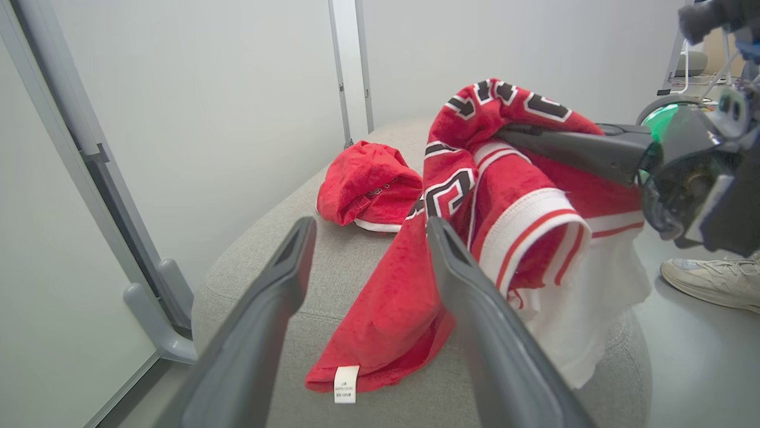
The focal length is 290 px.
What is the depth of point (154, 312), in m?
0.584
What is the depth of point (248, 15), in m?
0.799
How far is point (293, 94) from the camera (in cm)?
103.7
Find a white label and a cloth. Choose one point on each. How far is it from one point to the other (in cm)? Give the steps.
White label: pixel (344, 387), depth ≈ 25.4 cm
Cloth: pixel (529, 208), depth ≈ 13.7 cm
Offset in the image plane ≈ 19.0 cm
Depth offset = 25.4 - 13.7 = 11.7 cm
Total distance = √(offset in the image plane² + depth offset²) = √(19.0² + 11.7²) = 22.3 cm
